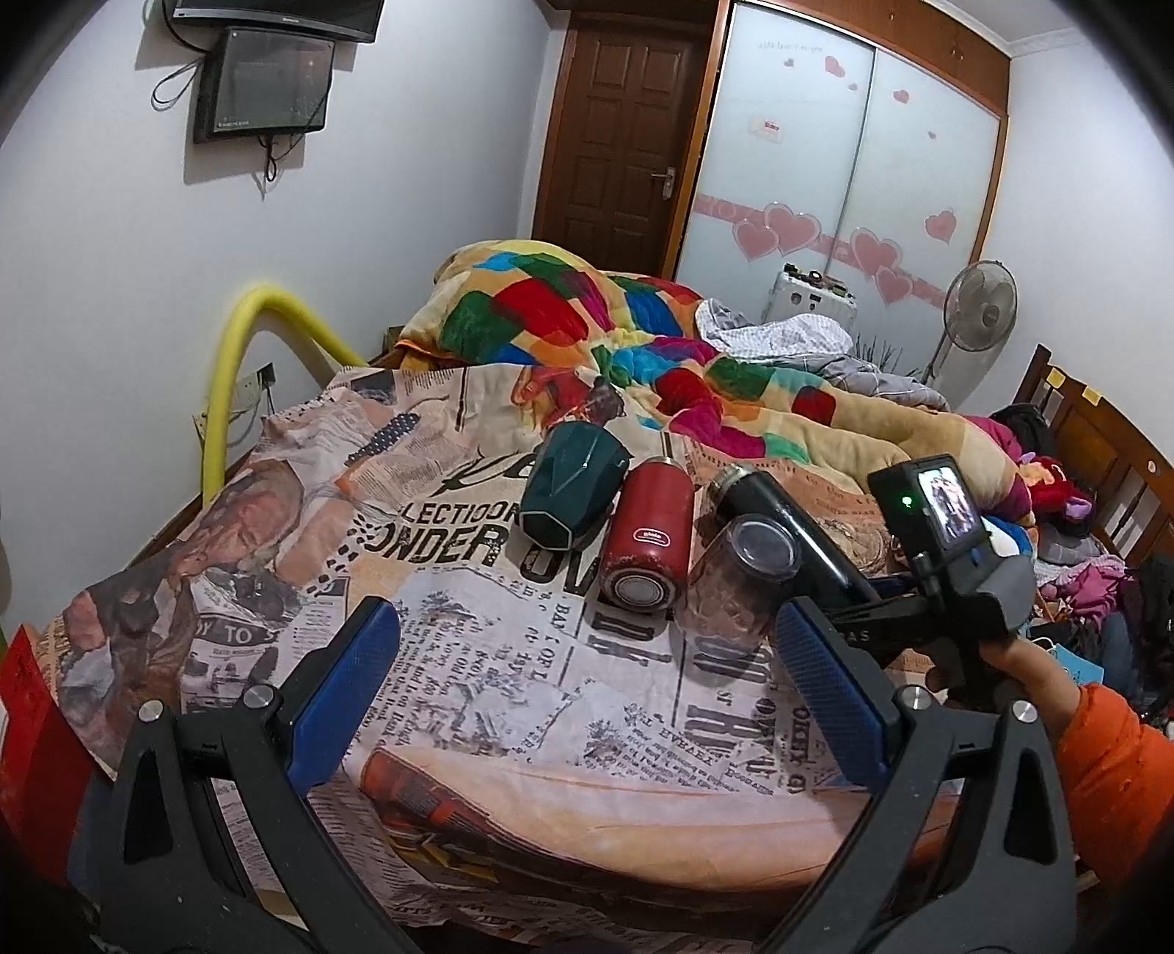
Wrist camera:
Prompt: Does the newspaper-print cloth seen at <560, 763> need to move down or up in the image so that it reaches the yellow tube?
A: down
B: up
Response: B

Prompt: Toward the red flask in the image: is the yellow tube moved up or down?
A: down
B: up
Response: A

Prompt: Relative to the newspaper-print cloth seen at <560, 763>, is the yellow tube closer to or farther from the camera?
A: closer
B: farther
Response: B

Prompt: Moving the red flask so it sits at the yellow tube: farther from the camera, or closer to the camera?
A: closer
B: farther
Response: B

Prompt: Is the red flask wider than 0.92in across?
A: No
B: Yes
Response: B

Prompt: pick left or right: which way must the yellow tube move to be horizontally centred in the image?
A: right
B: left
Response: A

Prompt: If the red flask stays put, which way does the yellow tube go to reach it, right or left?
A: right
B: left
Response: A

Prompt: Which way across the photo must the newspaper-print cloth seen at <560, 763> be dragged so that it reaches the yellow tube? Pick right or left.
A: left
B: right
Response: A

